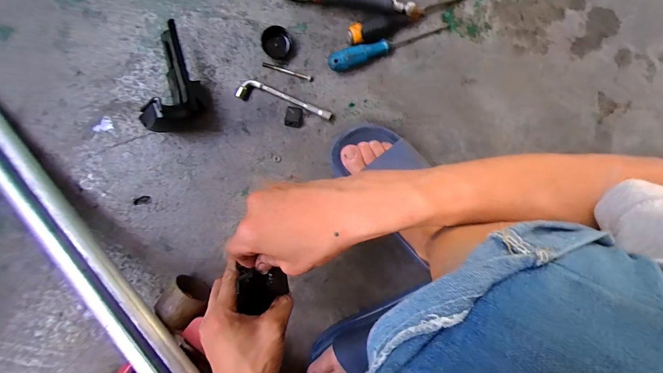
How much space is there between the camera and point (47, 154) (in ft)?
1.51

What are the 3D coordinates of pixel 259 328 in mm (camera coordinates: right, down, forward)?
(-70, 140, 319)

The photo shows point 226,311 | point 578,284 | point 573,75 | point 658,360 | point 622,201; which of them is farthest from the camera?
point 573,75

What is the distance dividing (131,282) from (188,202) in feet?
0.47

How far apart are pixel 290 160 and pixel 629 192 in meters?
0.40

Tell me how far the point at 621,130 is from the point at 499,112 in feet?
0.72

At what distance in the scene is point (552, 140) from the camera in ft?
1.77

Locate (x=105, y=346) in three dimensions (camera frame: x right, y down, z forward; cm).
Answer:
(-34.0, 24.0, 48.7)

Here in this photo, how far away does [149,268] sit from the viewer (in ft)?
1.59

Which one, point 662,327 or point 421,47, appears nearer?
point 662,327

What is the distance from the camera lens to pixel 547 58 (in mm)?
527

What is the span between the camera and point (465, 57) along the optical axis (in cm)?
51.3

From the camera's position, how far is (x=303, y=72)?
19.57 inches

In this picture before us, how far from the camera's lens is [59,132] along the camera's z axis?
1.435 feet

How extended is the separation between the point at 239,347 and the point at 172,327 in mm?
199

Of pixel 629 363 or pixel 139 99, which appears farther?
pixel 139 99

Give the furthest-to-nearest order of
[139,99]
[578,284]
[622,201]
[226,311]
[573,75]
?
[573,75]
[139,99]
[226,311]
[622,201]
[578,284]

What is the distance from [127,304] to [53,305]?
0.15 metres

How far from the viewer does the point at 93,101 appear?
0.45 m

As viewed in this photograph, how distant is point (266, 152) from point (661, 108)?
2.203 feet

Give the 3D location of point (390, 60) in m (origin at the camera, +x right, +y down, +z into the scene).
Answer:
(0.092, -0.197, 0.507)

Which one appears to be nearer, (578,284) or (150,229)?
(578,284)

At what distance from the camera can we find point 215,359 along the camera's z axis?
0.31 m
